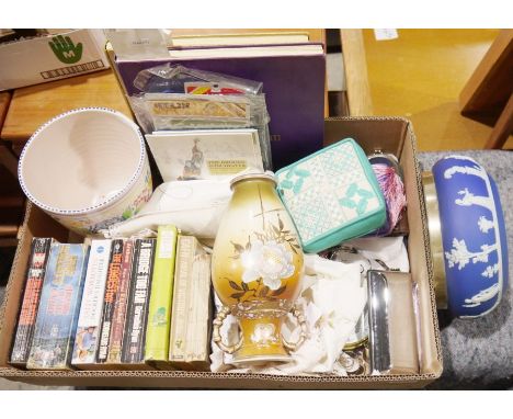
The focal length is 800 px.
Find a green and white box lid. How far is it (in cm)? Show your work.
Location: (332, 195)
Endpoints: (320, 250), (345, 138)
Size in the image = √((345 − 320)² + (250 − 138)²) = 115 px
True size ≈ 15.1 cm
Distance from the camera = focal length × true size ÷ size in the image = 800 × 15.1 ÷ 115 = 105.0 cm
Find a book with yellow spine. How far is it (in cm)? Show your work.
Location: (161, 298)
Endpoints: (155, 365), (168, 225)
Size in the image = √((168 − 155)² + (365 − 225)²) = 141 px
True size ≈ 17.7 cm
Distance from the camera = focal length × true size ÷ size in the image = 800 × 17.7 ÷ 141 = 100.4 cm
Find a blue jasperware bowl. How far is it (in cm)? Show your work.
Location: (470, 236)
Endpoints: (460, 156), (480, 315)
Size in the image = √((480 − 460)² + (315 − 156)²) = 160 px
True size ≈ 20.6 cm
Distance from the camera = focal length × true size ÷ size in the image = 800 × 20.6 ÷ 160 = 103.0 cm
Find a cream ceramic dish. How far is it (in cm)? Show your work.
Location: (87, 169)
Endpoints: (19, 165), (150, 173)
Size in the image = √((150 − 19)² + (173 − 165)²) = 131 px
True size ≈ 18.3 cm
Distance from the camera = focal length × true size ÷ size in the image = 800 × 18.3 ÷ 131 = 111.8 cm
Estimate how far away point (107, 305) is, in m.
1.01
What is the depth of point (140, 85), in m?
0.99
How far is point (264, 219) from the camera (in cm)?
96.7
